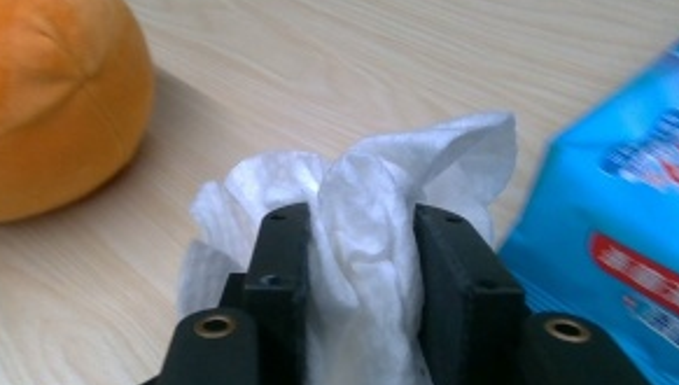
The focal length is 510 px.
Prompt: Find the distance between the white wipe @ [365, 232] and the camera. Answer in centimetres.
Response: about 9.1 cm

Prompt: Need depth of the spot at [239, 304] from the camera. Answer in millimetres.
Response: about 78 mm

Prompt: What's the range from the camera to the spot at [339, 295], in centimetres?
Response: about 8.5 cm

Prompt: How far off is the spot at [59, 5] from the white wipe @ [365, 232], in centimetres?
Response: about 14.0 cm

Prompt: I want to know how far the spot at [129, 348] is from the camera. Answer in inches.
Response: about 6.8 in

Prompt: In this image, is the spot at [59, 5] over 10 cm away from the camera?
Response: yes

